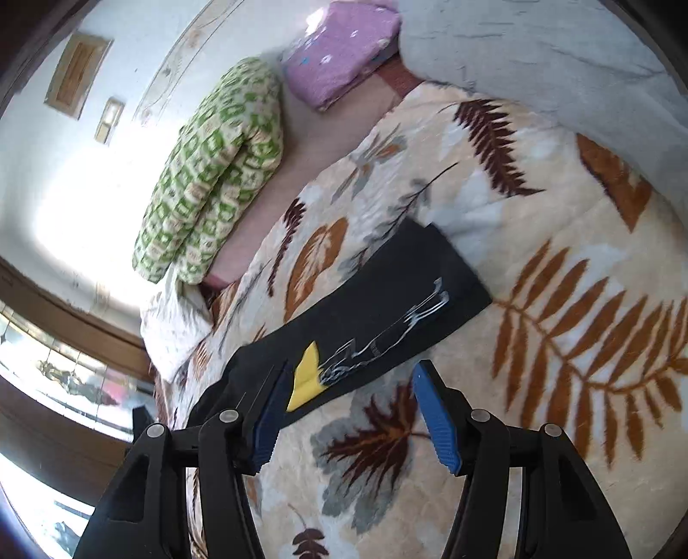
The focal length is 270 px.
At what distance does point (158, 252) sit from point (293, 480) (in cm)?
50.9

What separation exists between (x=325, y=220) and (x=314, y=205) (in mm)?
88

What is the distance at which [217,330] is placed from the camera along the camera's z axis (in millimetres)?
616

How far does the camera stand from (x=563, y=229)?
136 millimetres

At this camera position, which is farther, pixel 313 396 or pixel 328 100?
pixel 328 100

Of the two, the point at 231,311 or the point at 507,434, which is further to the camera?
the point at 231,311

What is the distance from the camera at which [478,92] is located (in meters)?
0.236

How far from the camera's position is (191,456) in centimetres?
6.2

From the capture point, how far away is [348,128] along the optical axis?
1.419ft

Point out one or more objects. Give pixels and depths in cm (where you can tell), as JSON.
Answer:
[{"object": "green patterned quilt", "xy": [215, 172], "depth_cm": 37.5}, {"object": "purple cushion", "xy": [340, 52]}]

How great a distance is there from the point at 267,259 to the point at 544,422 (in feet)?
1.761

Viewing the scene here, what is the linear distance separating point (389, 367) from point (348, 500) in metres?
0.123

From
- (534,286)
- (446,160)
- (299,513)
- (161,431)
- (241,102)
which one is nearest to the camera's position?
(161,431)

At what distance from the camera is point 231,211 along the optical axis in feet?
1.550

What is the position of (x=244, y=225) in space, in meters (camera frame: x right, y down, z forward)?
(-0.242, -0.158, 0.555)

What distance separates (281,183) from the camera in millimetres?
498

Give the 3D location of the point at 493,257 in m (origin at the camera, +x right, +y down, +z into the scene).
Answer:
(0.106, -0.028, 0.174)

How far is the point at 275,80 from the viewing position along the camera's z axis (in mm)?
404
